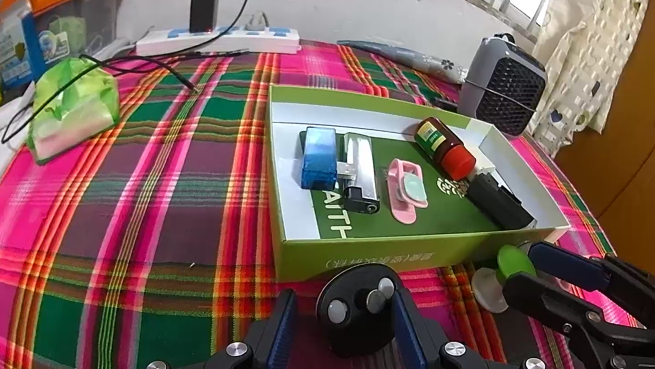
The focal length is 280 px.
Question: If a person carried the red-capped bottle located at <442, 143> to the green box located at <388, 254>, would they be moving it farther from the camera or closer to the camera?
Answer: closer

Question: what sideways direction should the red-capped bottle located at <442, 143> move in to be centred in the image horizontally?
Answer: left

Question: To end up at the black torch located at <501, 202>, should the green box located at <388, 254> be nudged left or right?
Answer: right

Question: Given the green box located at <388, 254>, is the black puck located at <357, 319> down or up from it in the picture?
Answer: down

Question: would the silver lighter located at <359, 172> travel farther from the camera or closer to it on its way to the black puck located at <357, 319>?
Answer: closer

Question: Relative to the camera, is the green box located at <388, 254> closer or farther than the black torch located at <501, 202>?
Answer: closer

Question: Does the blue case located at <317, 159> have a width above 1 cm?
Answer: Yes

